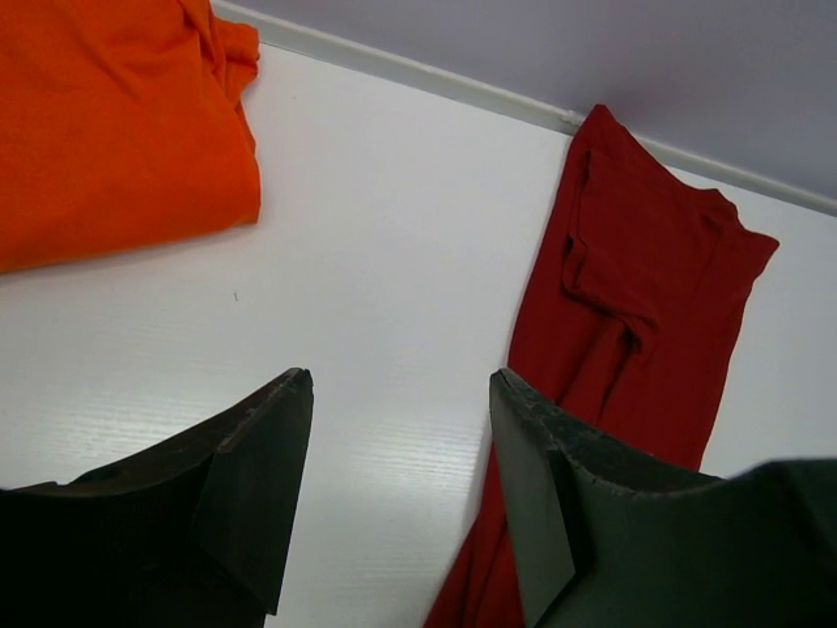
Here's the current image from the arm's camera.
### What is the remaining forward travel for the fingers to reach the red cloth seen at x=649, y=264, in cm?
28.9 cm in the pointing direction.

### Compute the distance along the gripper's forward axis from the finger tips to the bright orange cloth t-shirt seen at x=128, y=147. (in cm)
Around 21.5 cm to go.

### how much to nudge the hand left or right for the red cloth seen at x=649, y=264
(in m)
Should be 0.238 m right.

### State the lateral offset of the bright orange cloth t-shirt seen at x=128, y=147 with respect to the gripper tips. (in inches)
7.2 in left, roughly.

